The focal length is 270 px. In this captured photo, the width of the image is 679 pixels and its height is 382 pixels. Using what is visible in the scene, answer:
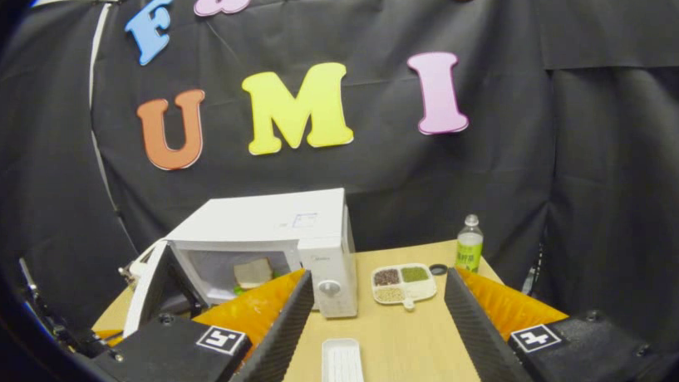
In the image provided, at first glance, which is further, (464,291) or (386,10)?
(386,10)

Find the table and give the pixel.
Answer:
(408, 379)

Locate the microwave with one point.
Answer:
[275, 247]

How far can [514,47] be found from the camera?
0.642 m

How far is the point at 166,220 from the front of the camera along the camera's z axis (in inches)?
37.78

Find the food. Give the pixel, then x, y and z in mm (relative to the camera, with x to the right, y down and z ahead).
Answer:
(253,271), at (-230, 242, 646)

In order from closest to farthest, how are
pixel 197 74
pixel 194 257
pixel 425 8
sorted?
pixel 194 257 → pixel 425 8 → pixel 197 74

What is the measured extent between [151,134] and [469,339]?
1143 mm

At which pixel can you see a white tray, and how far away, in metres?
[343, 366], 0.409 metres

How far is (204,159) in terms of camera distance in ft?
2.844

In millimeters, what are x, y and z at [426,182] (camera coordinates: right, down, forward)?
(292, -31, 859)

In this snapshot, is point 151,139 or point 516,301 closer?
point 516,301

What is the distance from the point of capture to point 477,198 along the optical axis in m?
0.847

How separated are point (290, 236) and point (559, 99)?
973 millimetres

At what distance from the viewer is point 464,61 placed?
2.278 feet

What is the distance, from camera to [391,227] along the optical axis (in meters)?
0.924

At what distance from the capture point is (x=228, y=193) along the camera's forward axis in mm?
909

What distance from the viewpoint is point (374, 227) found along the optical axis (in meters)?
0.928

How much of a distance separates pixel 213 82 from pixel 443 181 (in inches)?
34.93

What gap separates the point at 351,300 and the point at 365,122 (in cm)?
59.5

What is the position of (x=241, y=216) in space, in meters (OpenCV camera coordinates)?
(-0.239, 0.072, 0.613)
